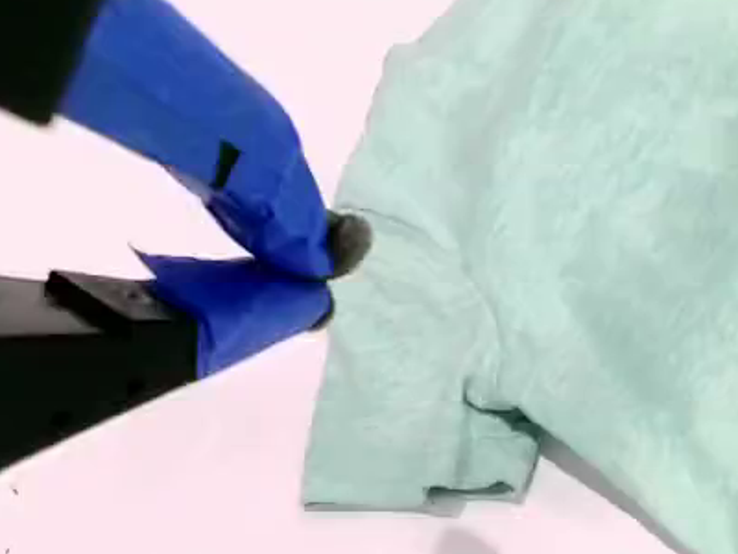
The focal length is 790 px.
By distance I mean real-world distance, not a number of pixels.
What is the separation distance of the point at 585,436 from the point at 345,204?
11.0 cm

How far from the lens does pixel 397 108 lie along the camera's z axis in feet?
0.798

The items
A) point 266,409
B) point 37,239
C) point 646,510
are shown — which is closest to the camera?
point 646,510

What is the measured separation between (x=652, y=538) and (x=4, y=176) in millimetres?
368

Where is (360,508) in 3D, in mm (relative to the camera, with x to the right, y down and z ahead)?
(-2, 67, 203)

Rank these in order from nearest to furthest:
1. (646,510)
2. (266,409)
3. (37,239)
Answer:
(646,510) < (266,409) < (37,239)

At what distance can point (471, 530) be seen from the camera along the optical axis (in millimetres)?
182

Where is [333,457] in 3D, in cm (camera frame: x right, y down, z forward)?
(-1.0, 5.4, 21.1)

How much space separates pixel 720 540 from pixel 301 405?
12.1 cm

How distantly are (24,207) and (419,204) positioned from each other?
0.241 m

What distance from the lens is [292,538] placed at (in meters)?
0.214

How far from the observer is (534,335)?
186mm

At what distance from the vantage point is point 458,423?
7.48 inches

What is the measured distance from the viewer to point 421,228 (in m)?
0.221

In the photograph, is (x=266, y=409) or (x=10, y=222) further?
(x=10, y=222)

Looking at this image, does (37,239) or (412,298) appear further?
(37,239)

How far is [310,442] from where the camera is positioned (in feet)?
0.717

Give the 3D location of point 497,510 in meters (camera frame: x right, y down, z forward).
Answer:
(0.030, 0.060, 0.180)

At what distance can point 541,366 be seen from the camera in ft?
0.597

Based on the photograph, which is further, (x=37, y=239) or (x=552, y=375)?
(x=37, y=239)

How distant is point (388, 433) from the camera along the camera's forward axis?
0.202 metres
